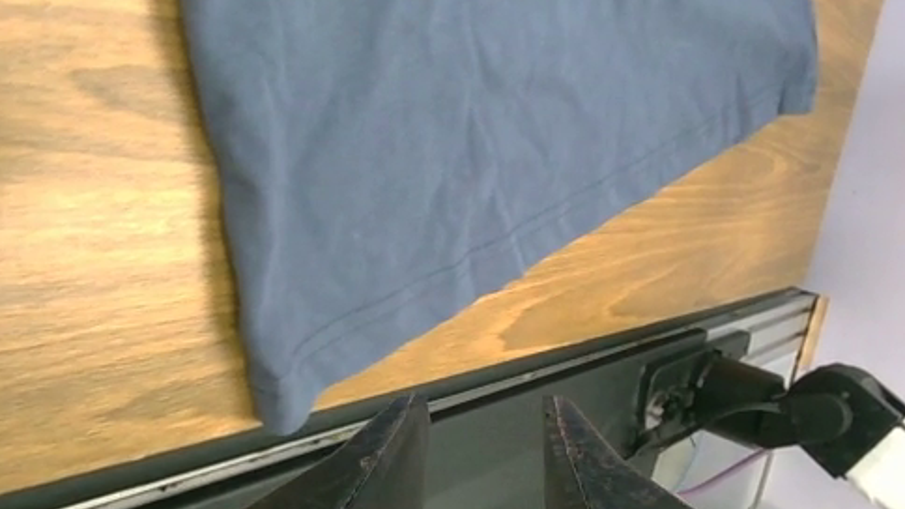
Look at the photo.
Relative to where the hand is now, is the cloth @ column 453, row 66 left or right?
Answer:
For the cloth, it's left.
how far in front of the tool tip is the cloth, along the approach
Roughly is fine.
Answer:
About 17 centimetres.
